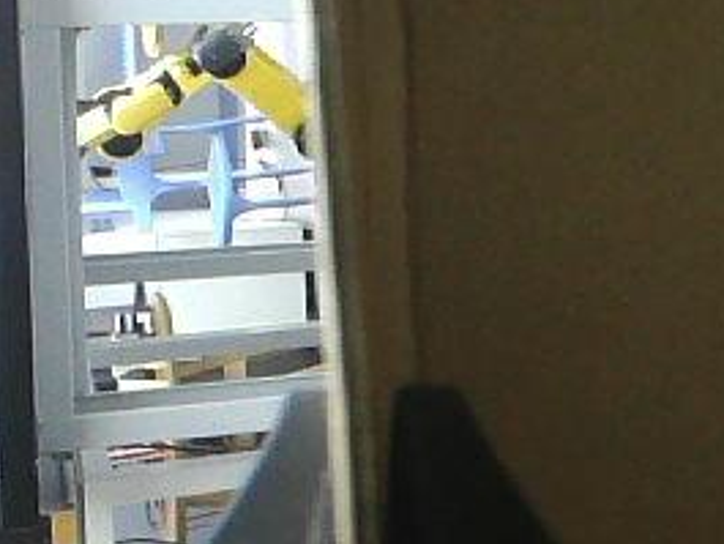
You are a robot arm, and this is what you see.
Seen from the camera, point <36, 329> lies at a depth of 1665 millimetres.
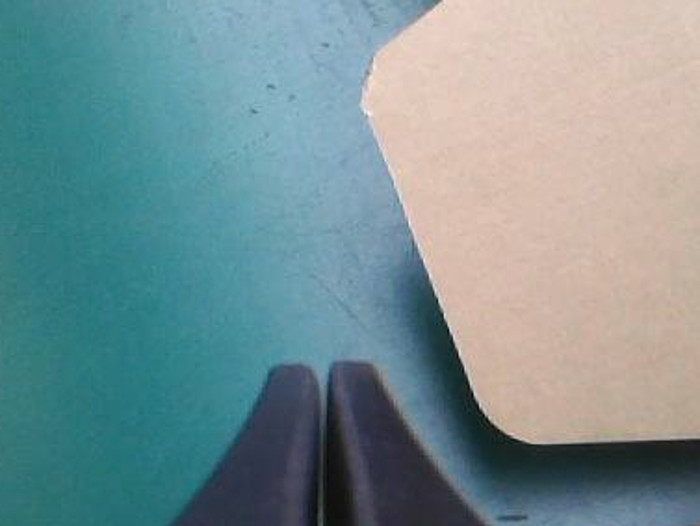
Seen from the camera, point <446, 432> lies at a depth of 317 millimetres.
